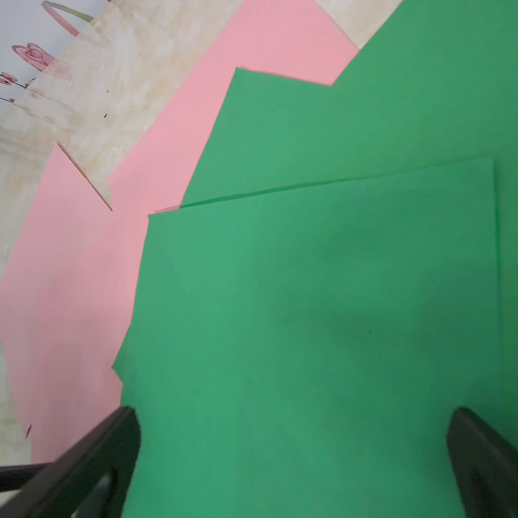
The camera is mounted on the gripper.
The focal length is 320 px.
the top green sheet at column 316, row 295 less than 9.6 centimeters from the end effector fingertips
yes

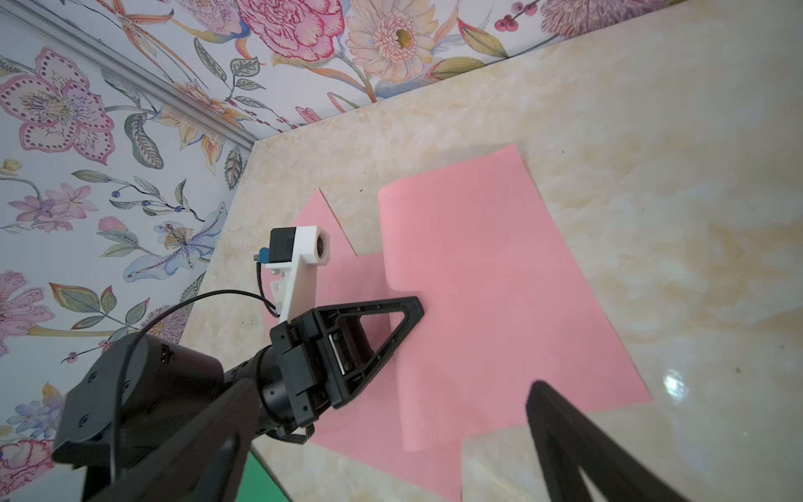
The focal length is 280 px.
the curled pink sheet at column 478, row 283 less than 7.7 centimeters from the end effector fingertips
no

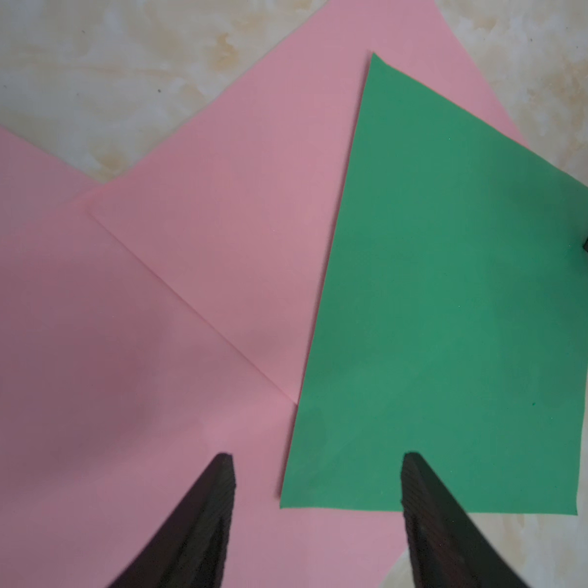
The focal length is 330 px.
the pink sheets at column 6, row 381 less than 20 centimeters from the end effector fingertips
yes

